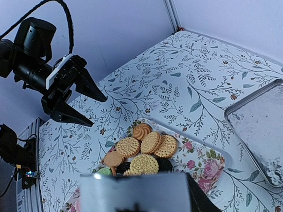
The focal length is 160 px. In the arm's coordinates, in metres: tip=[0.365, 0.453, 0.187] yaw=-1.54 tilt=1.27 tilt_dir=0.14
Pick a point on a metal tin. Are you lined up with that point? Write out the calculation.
Metal tin: at (270, 127)
Where the gripper would land if lowered vertically: (189, 207)
Gap right in the picture ≈ 0.175 m
Gap up in the picture ≈ 0.102 m
Picture right, in the arm's axes = (cos(yaw), sin(yaw)) = (cos(-1.54), sin(-1.54)) = (0.031, -1.000)
Picture up, in the arm's axes = (-sin(yaw), cos(yaw)) = (1.000, 0.031)
Move = gap right × picture right + gap up × picture up = 0.175 × (0.031, -1.000) + 0.102 × (1.000, 0.031) = (0.107, -0.172) m
Target = tip + move = (0.365, 0.453) + (0.107, -0.172) = (0.472, 0.281) m
Length of the move = √(0.107² + (-0.172)²) = 0.203 m
Lined up (within 0.02 m)? 0.203 ≥ 0.02, so no
